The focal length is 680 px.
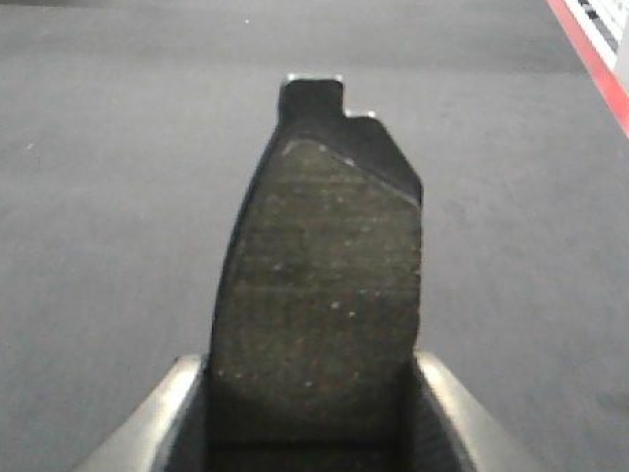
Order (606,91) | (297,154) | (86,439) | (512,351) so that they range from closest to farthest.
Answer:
(297,154), (86,439), (512,351), (606,91)

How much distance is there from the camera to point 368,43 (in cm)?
91.6

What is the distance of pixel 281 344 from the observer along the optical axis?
11.8cm

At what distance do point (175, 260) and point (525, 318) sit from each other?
10.32 inches

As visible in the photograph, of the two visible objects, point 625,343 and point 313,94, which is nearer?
point 313,94

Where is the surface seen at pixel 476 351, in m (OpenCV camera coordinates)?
(0.107, 0.076, 0.453)

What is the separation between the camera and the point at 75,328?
46.7 centimetres

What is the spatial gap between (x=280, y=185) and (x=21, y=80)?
786 millimetres

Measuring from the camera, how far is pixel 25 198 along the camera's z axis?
1.949 feet

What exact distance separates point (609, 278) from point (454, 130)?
0.836ft

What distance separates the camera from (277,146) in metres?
0.12

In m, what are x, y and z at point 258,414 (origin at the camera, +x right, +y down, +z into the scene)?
(-0.010, 0.031, 0.120)

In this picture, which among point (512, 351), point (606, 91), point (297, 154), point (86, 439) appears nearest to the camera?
point (297, 154)

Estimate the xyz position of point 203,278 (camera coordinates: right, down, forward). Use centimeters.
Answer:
(-8.3, 3.2, 51.0)

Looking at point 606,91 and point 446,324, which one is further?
point 606,91

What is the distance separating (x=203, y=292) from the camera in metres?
0.50

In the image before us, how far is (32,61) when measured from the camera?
84.8 centimetres

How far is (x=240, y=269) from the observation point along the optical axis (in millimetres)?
116

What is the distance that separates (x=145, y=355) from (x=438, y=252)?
0.24 m

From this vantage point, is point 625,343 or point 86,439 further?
point 625,343

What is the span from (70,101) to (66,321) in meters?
0.37

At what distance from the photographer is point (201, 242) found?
54.6 cm

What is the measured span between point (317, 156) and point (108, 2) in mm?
1033
